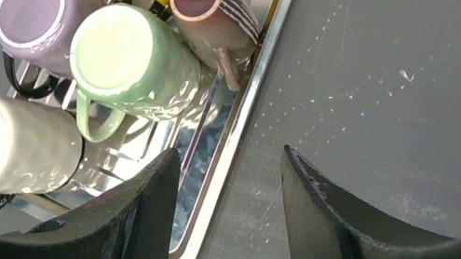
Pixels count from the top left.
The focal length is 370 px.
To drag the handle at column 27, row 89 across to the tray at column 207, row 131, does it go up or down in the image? down
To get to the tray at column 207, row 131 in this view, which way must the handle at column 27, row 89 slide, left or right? right
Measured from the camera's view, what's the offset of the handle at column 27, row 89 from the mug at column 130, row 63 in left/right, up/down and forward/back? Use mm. left: 131 mm, then down: 15 mm, then forward: 89 mm
